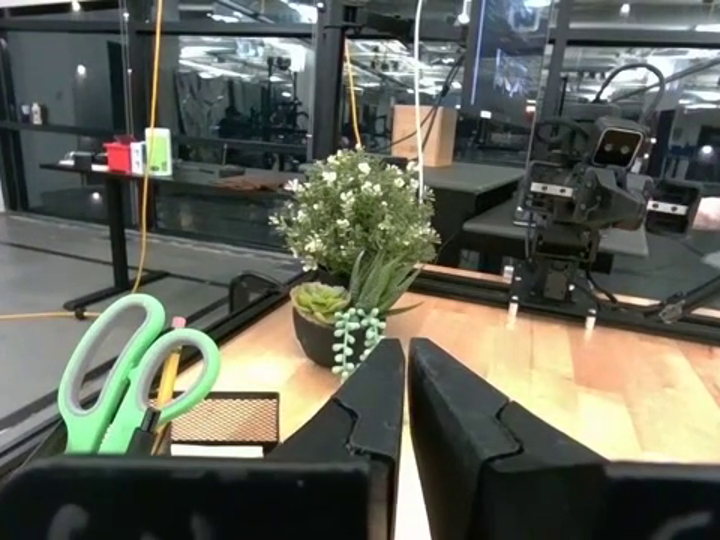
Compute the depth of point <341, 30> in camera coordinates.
114.5 centimeters

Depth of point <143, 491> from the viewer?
3.5 centimeters

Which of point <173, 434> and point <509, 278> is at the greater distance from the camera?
point <509, 278>

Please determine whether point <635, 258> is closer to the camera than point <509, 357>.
nope

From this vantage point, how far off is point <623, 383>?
53.2 centimeters

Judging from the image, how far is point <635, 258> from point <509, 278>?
26.3 centimeters

